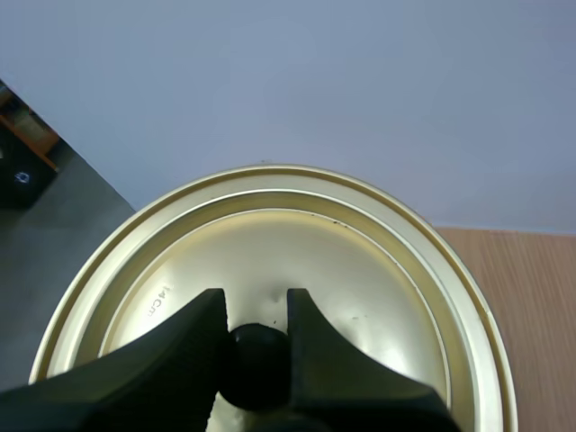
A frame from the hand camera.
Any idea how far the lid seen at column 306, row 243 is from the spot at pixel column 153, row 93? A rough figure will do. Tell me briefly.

Just about 9in.

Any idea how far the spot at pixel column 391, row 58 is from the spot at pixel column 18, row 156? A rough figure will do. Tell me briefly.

Just about 82in.

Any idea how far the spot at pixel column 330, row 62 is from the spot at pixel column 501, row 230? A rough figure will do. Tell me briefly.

Just about 9in.

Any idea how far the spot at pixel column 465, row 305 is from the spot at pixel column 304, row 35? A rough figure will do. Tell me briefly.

Just about 7in.

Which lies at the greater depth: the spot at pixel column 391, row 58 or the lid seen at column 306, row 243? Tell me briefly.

I think the spot at pixel column 391, row 58.

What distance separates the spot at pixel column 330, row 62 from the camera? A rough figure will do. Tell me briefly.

I'd estimate 9in.

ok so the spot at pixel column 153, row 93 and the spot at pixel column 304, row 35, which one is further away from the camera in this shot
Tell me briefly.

The spot at pixel column 153, row 93 lies farther out.

